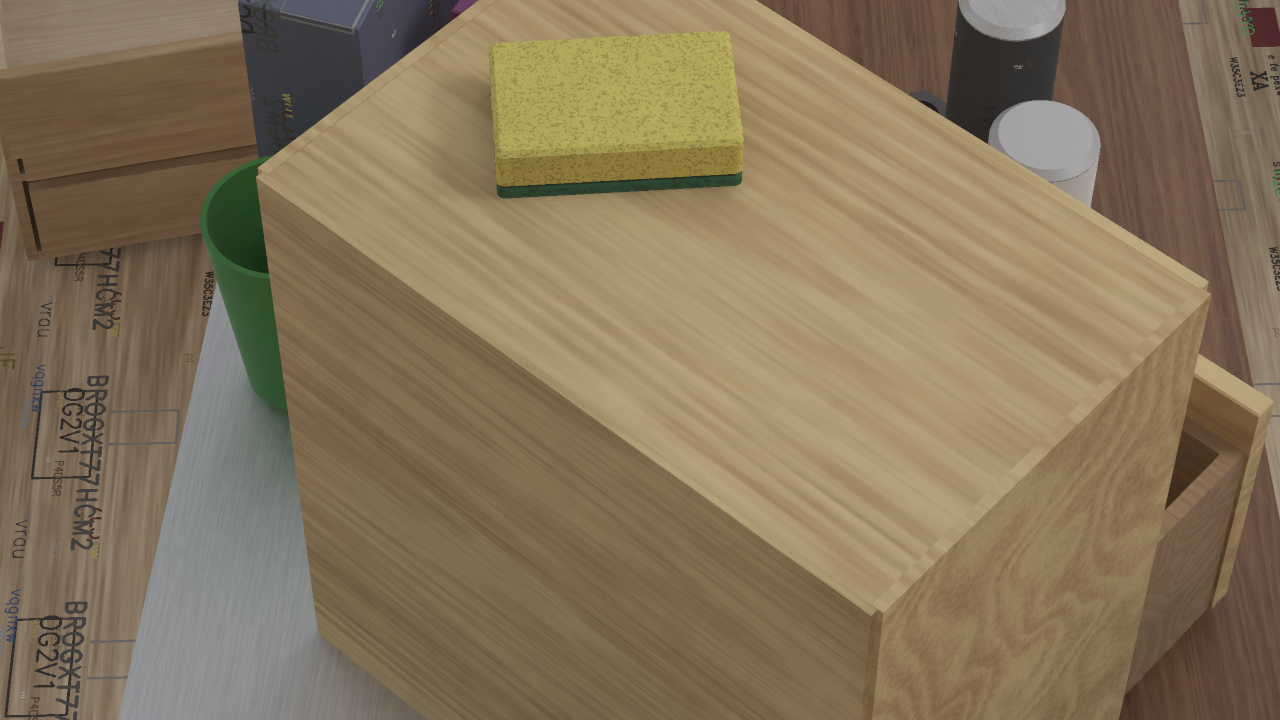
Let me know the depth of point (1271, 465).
Roughly 8.5 feet
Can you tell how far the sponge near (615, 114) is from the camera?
Roughly 4.0 feet
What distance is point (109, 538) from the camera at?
Roughly 8.4 feet
